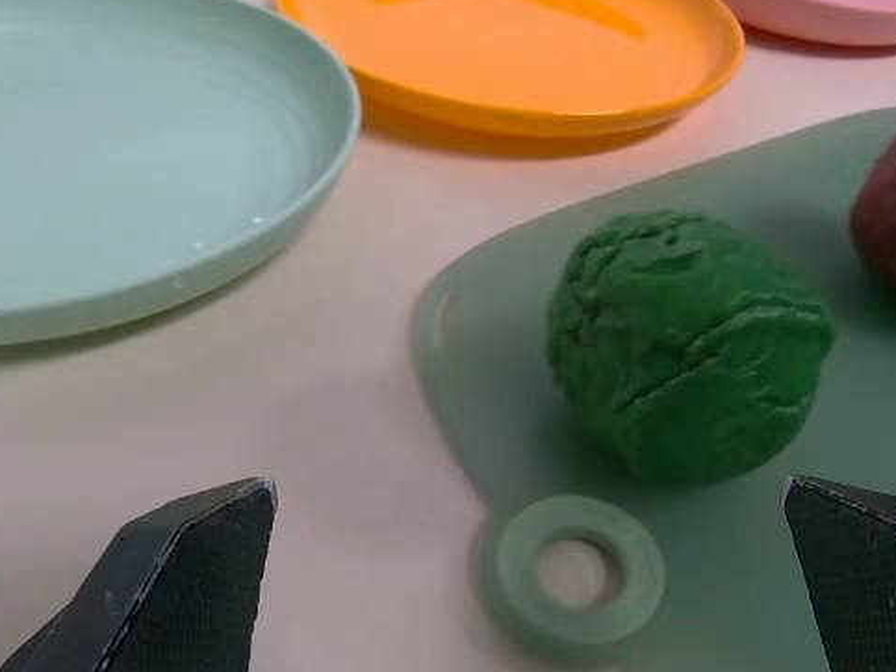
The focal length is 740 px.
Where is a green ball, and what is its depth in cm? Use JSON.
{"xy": [685, 342], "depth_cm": 13.5}
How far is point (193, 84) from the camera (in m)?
0.261
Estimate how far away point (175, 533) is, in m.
0.074
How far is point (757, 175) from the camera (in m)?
0.265
